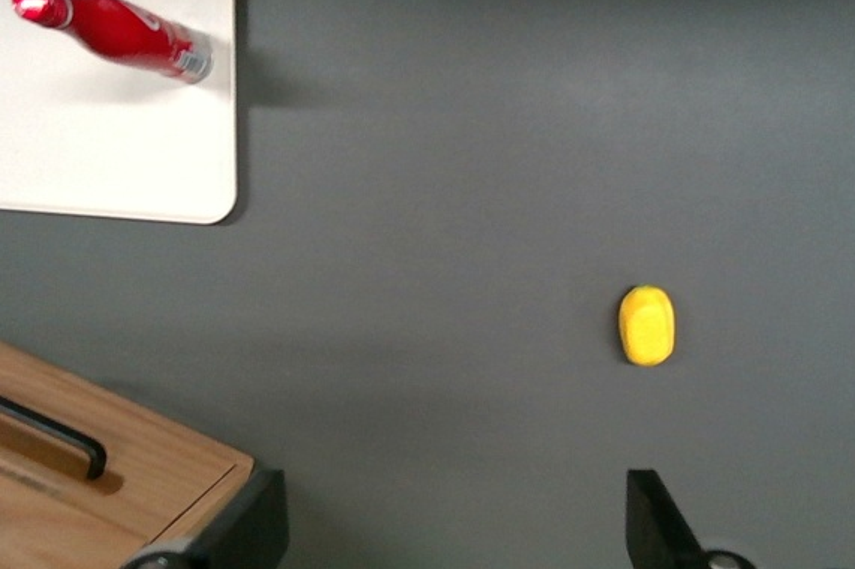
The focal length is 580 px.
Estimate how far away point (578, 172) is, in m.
0.566
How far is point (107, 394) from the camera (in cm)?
62.8
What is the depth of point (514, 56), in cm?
55.0
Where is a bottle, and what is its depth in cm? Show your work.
Position in the image: (122, 33)
Edge pixels: (101, 55), (123, 1)
Span in pixels = sqrt((123 - 101)^2 + (55 - 1)^2) = 58 px
True span: about 4.6 cm
Depth = focal length * true span / span in pixels = 580 * 4.6 / 58 = 46.0 cm
